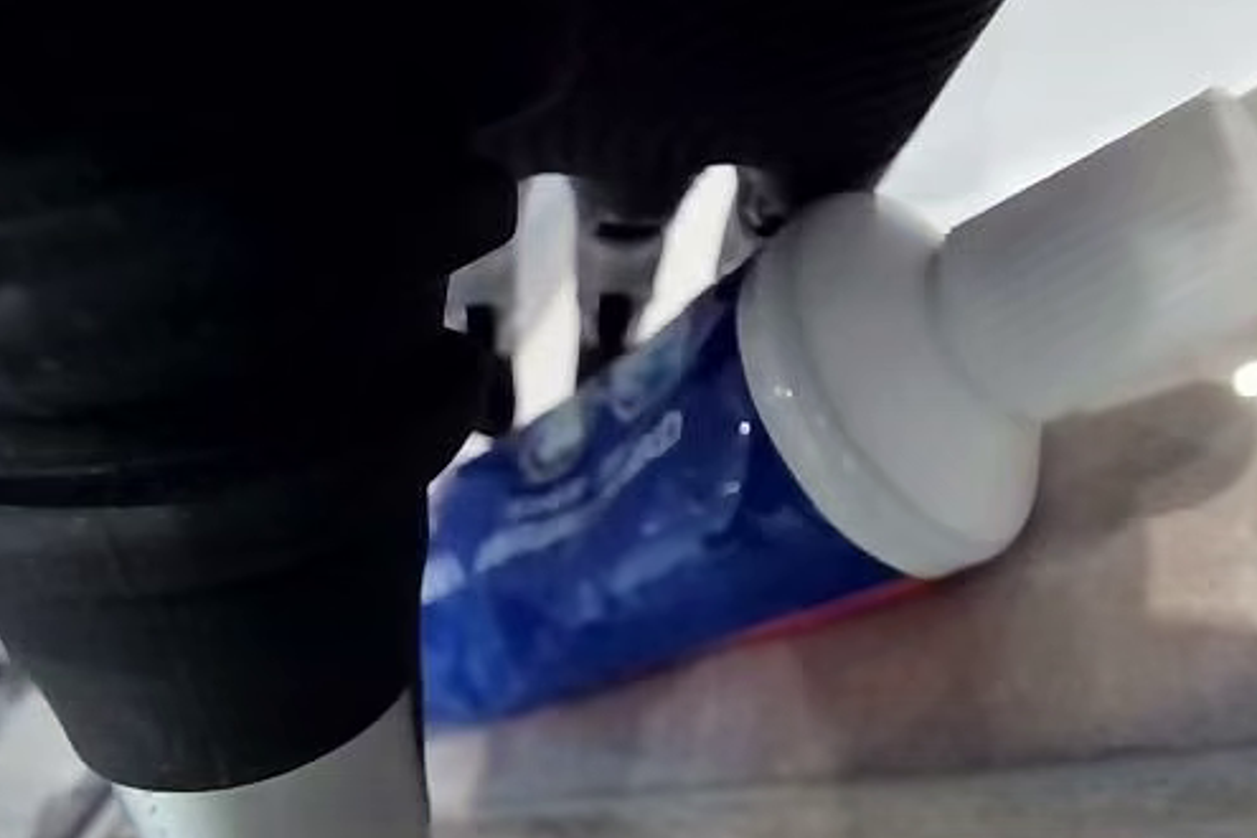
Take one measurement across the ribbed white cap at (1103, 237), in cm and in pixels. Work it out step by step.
Real size ≈ 2.4 cm
Endpoints: (1067, 170), (1170, 359)
Apparent size = √((1170 - 1067)² + (359 - 170)²) = 215 px
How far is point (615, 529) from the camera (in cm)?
11.9
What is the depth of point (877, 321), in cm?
9.0
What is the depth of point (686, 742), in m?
0.145
